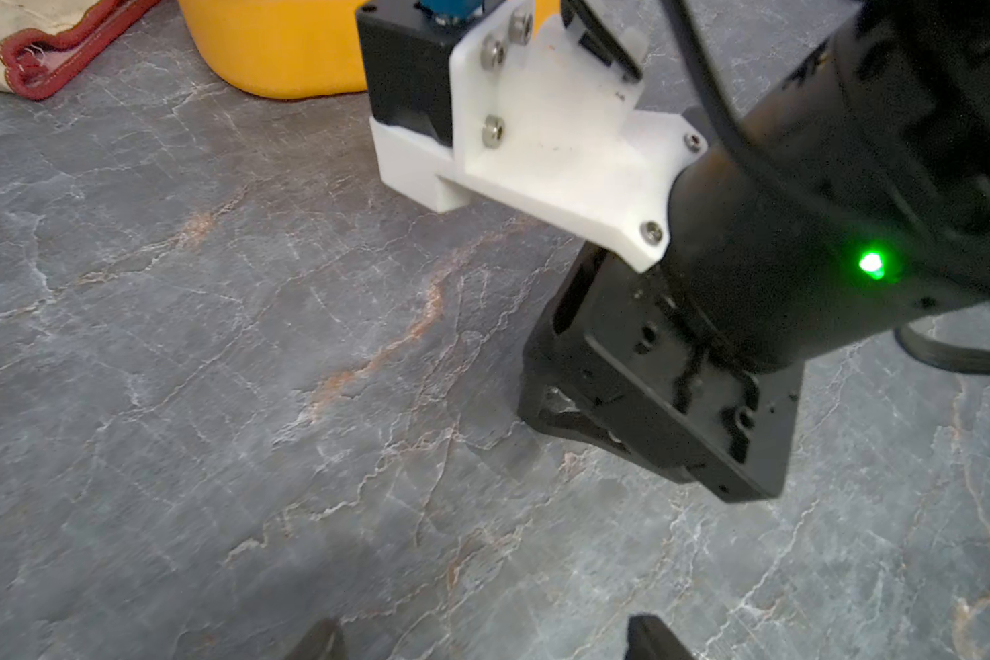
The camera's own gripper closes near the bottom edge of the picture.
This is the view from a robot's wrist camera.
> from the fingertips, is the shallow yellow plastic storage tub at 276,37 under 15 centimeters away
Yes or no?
No
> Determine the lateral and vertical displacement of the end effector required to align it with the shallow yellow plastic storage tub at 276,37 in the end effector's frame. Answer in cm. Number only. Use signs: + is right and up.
-9.9, 12.9
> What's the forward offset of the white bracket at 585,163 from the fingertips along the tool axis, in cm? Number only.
6.1
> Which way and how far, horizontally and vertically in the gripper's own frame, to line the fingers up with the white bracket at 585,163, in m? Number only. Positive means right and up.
0.026, 0.083
